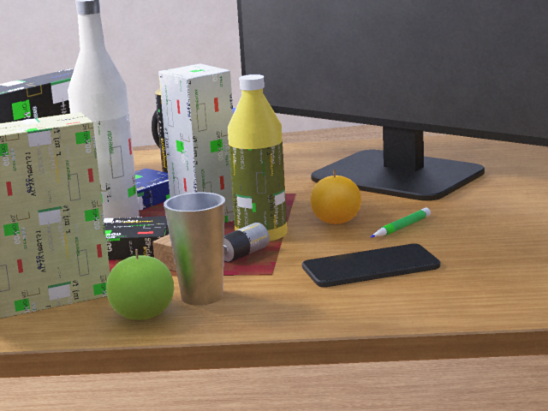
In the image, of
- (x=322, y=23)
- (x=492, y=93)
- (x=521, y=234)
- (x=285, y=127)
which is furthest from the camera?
(x=285, y=127)

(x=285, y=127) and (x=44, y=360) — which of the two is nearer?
(x=44, y=360)

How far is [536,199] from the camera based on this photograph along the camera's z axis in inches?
56.77

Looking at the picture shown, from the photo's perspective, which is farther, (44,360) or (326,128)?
(326,128)

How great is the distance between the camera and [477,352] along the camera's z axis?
1.069 metres

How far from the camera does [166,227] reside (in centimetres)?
133.0

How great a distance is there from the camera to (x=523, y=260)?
123.6 centimetres

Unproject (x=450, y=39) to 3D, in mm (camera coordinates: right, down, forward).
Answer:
(243, -227, 1456)

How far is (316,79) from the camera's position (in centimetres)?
161.6

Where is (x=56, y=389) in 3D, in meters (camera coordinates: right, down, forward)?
(-0.513, 0.432, 2.496)

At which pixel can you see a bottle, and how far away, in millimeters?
(257, 161), 1309 millimeters

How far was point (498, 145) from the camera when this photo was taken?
1.713 meters

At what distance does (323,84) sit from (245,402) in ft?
3.297

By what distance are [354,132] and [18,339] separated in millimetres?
3595

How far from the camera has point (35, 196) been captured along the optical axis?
3.732ft

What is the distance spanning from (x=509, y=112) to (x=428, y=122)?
12.7 centimetres

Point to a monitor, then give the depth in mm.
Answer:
(404, 78), 1519 mm

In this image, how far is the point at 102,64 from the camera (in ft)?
4.480

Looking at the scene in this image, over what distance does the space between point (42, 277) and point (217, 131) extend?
32.9cm
